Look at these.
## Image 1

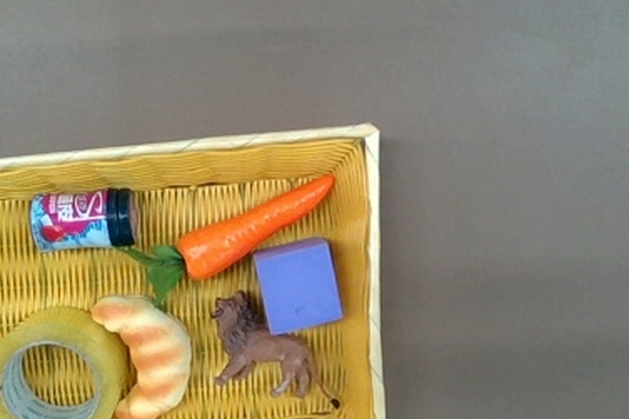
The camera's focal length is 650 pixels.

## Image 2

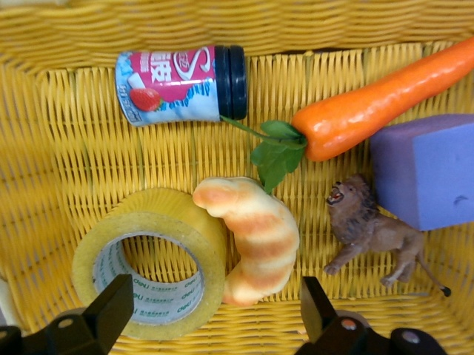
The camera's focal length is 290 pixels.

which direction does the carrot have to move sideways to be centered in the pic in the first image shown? Right
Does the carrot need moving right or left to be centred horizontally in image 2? Left
